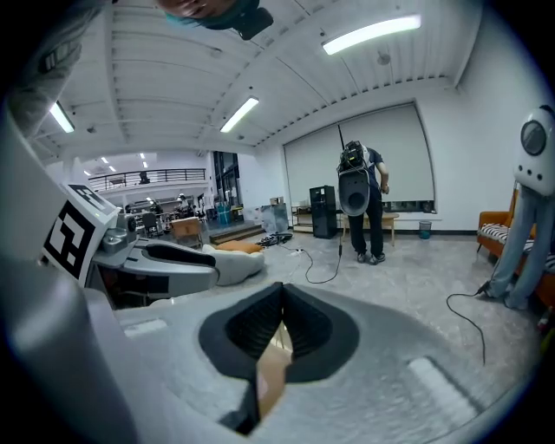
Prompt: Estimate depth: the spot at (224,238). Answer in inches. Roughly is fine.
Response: 135 inches

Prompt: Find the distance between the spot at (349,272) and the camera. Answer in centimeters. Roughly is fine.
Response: 131 centimeters

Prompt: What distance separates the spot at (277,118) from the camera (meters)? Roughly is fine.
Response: 2.84 meters

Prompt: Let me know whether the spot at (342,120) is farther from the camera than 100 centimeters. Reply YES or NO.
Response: YES

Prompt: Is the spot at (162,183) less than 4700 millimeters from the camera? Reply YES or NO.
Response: NO

